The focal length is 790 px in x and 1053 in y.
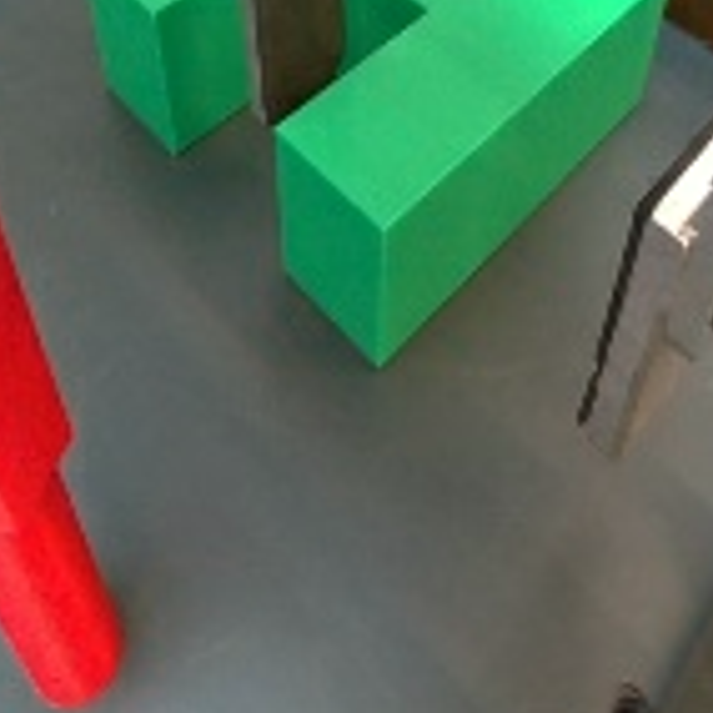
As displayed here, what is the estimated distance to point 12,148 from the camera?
0.643 feet

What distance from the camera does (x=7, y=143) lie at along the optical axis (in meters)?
0.20

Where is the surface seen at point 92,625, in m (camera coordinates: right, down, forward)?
(-0.040, 0.031, 0.121)

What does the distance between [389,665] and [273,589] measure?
2.3 centimetres

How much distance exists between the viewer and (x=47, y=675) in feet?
0.40

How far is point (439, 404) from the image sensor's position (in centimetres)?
16.0

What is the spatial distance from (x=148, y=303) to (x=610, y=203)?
0.11 metres

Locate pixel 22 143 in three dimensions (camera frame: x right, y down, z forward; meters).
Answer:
(-0.082, -0.039, 0.197)

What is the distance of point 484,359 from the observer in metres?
0.17

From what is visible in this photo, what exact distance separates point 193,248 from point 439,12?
0.222 feet

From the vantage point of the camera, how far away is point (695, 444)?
15.6 centimetres

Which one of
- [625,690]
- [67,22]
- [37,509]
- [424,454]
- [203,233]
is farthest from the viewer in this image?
[67,22]

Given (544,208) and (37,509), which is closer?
(37,509)

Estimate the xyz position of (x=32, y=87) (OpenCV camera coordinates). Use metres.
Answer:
(-0.083, -0.052, 0.207)

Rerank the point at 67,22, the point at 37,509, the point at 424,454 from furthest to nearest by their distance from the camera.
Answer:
the point at 67,22 → the point at 424,454 → the point at 37,509

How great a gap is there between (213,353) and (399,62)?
6.0 cm

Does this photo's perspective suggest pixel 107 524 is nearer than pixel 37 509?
No

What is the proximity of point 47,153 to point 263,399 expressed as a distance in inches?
3.14

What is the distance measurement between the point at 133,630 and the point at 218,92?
0.339 ft

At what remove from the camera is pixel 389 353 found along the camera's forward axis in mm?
164

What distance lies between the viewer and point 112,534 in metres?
0.14

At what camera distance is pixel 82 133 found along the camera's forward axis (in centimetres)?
19.9
